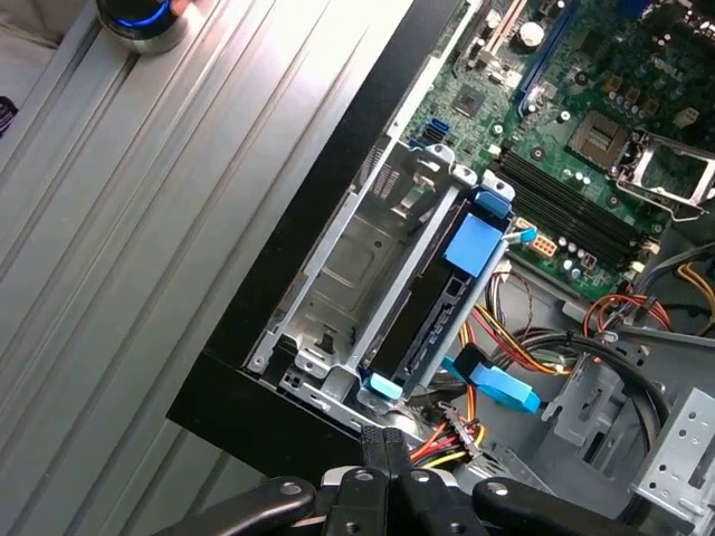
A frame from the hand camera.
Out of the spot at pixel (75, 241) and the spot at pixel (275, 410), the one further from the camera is the spot at pixel (75, 241).
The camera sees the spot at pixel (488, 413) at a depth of 0.38 meters.
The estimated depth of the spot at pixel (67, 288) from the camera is 0.37 meters.
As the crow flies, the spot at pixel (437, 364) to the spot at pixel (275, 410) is 0.09 meters.
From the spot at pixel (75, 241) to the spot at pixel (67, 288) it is 0.04 meters.
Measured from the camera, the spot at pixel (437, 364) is 0.23 meters away.
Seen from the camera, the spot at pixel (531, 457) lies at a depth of 0.37 meters.
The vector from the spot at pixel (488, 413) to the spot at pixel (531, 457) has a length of 0.05 meters.
